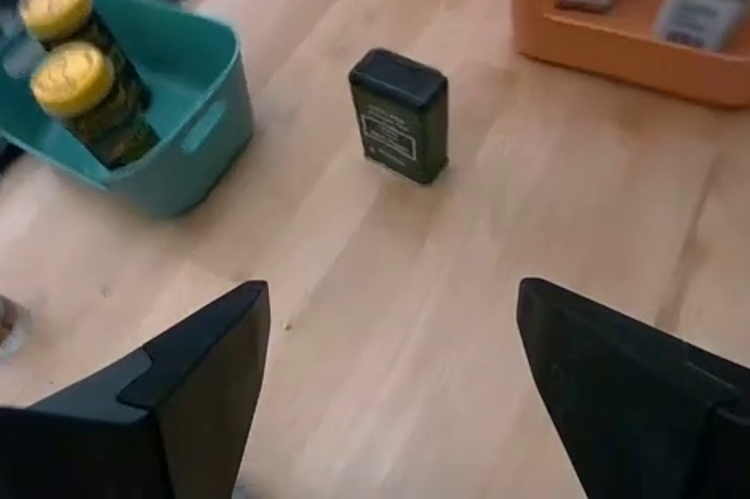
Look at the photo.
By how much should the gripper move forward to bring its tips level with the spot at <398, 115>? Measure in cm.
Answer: around 22.4 cm
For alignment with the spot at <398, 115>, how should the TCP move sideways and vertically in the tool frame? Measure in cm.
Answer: right by 2.6 cm / up by 0.4 cm
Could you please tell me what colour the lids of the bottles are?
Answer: The lids are yellow.
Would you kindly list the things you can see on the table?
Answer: A teal basket, two yellow-lidded containers, a small dark box, an orange bin and part of a clear object.
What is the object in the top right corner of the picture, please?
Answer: It is an orange bin with a few small items inside.
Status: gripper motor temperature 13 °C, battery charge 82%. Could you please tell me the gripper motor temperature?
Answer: 13 °C
